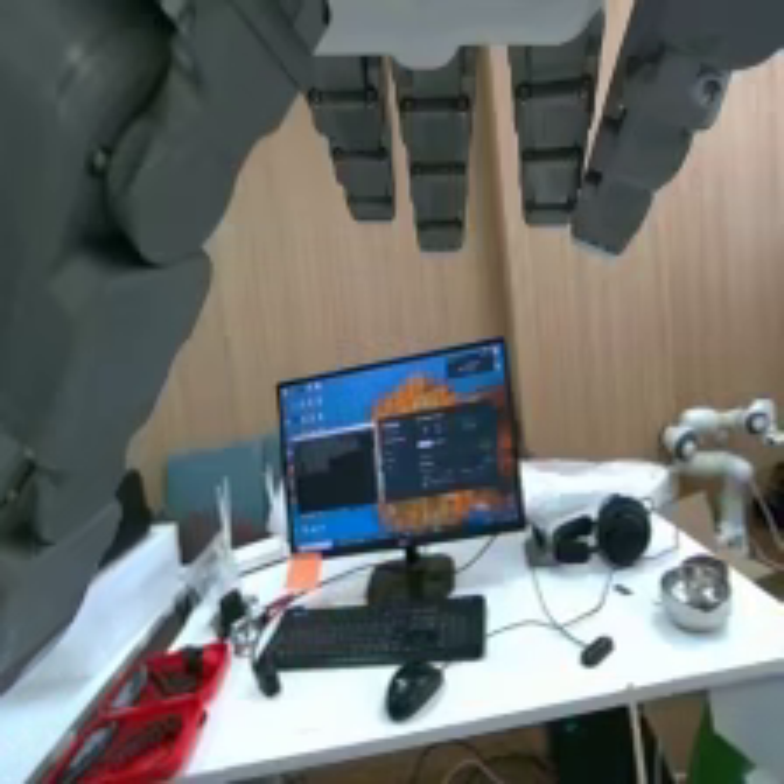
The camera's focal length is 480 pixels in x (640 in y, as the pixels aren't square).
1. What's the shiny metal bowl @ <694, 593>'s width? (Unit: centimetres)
10.5 centimeters
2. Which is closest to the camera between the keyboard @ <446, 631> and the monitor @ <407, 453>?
the keyboard
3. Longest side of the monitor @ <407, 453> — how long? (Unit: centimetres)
54.5 centimeters
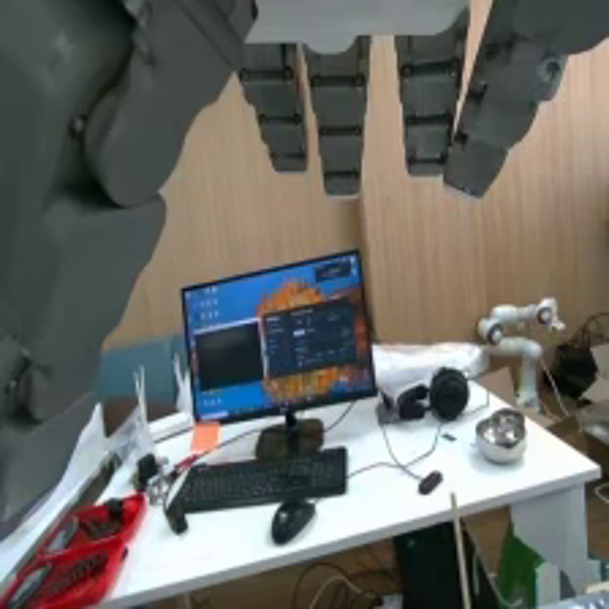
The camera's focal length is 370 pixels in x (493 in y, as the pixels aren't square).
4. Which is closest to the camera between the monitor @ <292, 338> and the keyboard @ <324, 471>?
the keyboard
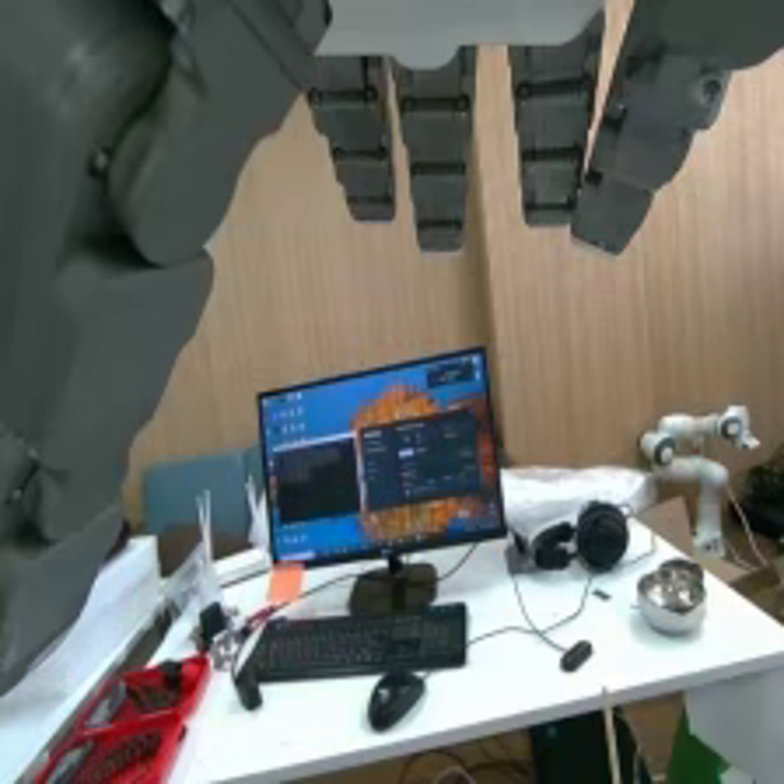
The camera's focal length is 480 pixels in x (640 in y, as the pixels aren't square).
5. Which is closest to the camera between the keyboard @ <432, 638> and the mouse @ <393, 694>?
the mouse
